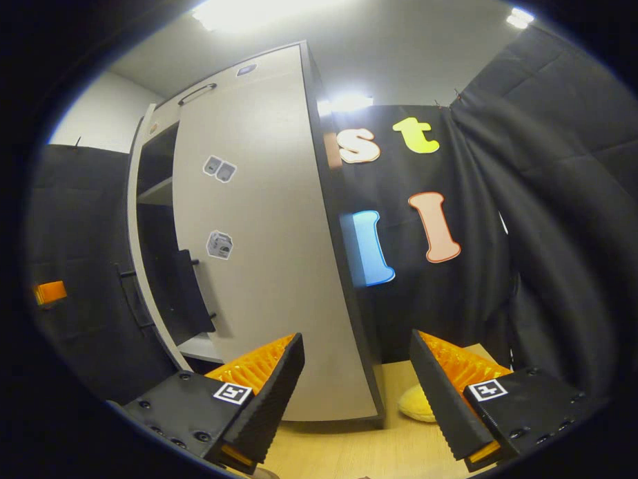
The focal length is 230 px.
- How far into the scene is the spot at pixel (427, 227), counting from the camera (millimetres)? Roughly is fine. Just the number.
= 783
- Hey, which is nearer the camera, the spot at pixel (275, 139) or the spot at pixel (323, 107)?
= spot at pixel (275, 139)
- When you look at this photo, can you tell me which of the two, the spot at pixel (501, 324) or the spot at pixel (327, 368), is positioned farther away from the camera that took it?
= spot at pixel (501, 324)
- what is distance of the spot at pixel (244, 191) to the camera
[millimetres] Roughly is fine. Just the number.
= 288
